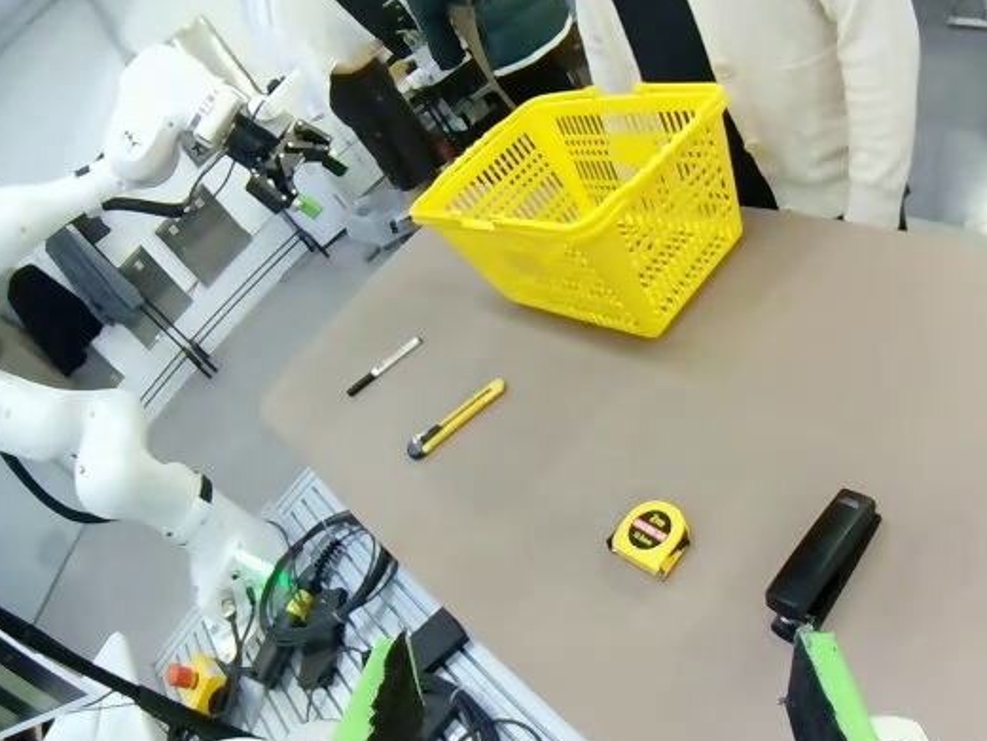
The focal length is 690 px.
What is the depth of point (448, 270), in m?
1.092
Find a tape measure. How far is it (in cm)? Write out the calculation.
Pixel: (648, 537)
Opposite edges: (636, 565), (671, 504)
Size in pixels = √((671 − 636)² + (565 − 504)²) = 70 px
Real size ≈ 6.0 cm
Depth = focal length × real size ÷ size in pixels = 690 × 6.0 ÷ 70 = 59.1 cm
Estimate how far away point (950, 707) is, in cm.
39.4
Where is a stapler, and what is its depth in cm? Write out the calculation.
Pixel: (825, 552)
Opposite edges: (776, 632), (867, 496)
Size in pixels = √((867 − 776)² + (632 − 496)²) = 164 px
Real size ≈ 12.0 cm
Depth = focal length × real size ÷ size in pixels = 690 × 12.0 ÷ 164 = 50.5 cm
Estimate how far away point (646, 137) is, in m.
0.778
